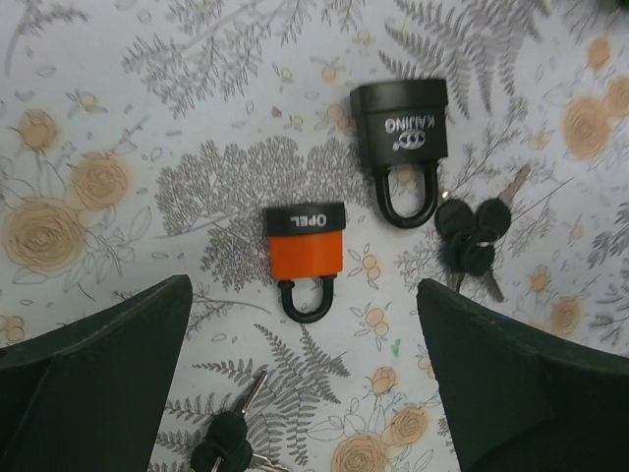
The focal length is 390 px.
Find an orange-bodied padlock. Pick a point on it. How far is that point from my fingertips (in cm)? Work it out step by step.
Where the fingertips would meet: at (303, 286), depth: about 14.9 cm
Orange-bodied padlock: at (305, 233), depth: about 21.3 cm
Forward = object depth - fingertip depth = 21.3 - 14.9 = 6.4 cm
Right of the fingertips: about 0.0 cm
Down from the fingertips: about -2.1 cm
Distance = sqrt(forward^2 + right^2 + down^2) = sqrt(6.4^2 + 0.0^2 + (-2.1)^2) = 6.7 cm
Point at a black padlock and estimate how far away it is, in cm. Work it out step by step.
Position in the image: (398, 115)
Edge pixels: (397, 80), (413, 227)
Span in the image = sqrt((413 - 397)^2 + (227 - 80)^2) = 148 px
Physical span: about 8.7 cm
Depth = focal length * physical span / span in the image = 390 * 8.7 / 148 = 22.9 cm
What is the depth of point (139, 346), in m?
0.105
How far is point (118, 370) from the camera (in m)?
0.093
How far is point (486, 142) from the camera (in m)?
0.264
